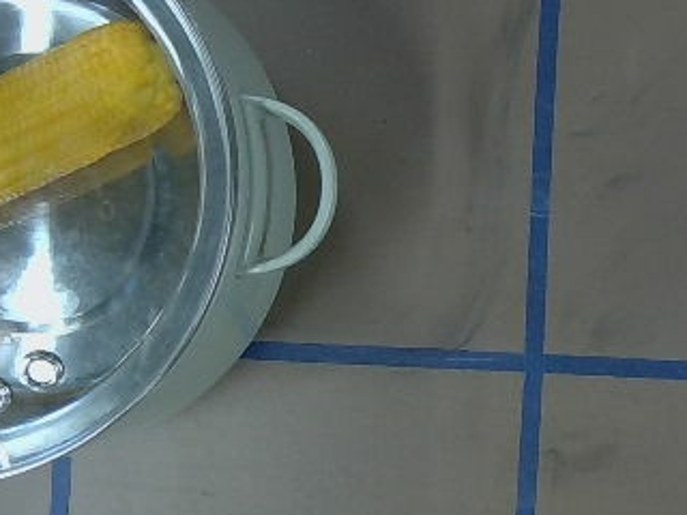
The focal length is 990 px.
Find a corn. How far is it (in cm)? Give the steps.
Pixel: (97, 95)
Opposite edges: (36, 56), (88, 164)
Apparent span = √((88 - 36)² + (164 - 56)²) = 120 px
Actual span ≈ 5.2 cm
Depth = focal length · actual span / apparent span = 990 · 5.2 / 120 = 42.9 cm
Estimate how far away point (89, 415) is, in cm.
39.0
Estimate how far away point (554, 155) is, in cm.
50.8
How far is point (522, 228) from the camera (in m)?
0.509
